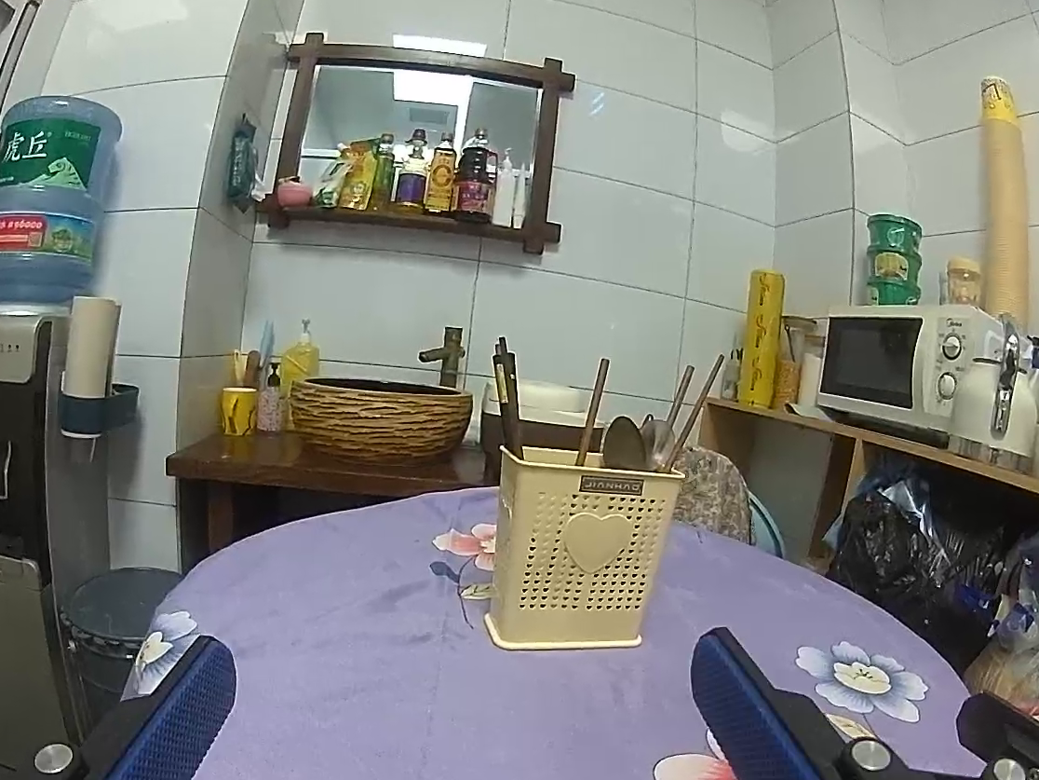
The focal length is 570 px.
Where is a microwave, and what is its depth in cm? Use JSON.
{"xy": [893, 362], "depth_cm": 90.7}
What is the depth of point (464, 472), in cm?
109.5
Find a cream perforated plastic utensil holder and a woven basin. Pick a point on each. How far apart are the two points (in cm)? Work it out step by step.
Cream perforated plastic utensil holder: pixel (583, 536), depth ≈ 43.0 cm
Woven basin: pixel (350, 417), depth ≈ 103.0 cm
Offset in the image plane ≈ 33.4 cm
Depth offset = 103.0 - 43.0 = 60.0 cm
Total distance = √(offset in the image plane² + depth offset²) = √(33.4² + 60.0²) = 68.7 cm
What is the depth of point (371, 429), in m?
1.035
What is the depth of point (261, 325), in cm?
137.4
